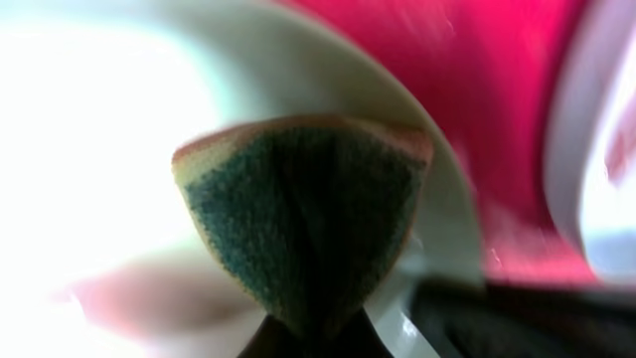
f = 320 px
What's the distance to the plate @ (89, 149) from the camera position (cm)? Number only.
6.8

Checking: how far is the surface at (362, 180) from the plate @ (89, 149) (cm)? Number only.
6.1

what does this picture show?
a blurry close-up of a dark green, wedge-shaped thing with a tan edge, held over a white round dish on a red surface.

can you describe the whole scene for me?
a dark green fuzzy-looking piece with a tan rim is in the middle, right up close to the camera, with black parts at the bottom that look like the gripper. behind it is a big white round dish, very bright on the left, and part of another white dish shows at the right edge. the surface underneath is a pinkish red, and the whole shot is quite blurry.

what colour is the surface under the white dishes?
pinkish red

